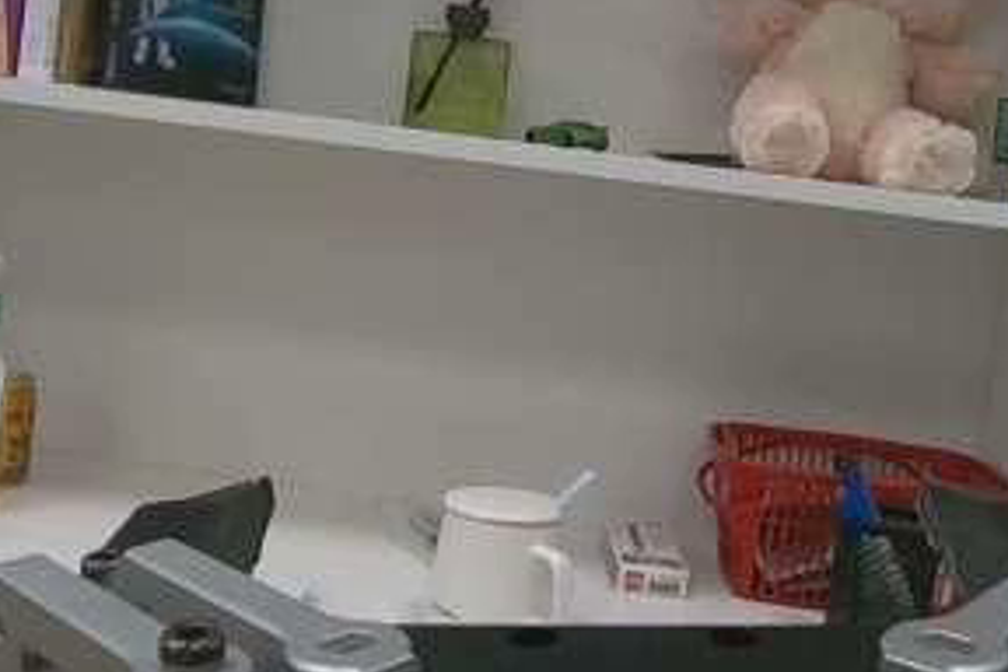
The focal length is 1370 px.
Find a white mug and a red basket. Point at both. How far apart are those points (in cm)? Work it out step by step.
White mug: pixel (498, 565), depth: about 90.5 cm
Red basket: pixel (771, 477), depth: about 106.4 cm
Gap across the image: about 20.9 cm
Depth gap = 106.4 - 90.5 = 15.9 cm
Distance = sqrt(gap across the image^2 + depth gap^2) = sqrt(20.9^2 + 15.9^2) = 26.3 cm
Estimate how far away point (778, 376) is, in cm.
125.6
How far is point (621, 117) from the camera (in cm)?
125.0
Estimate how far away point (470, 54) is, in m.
1.220
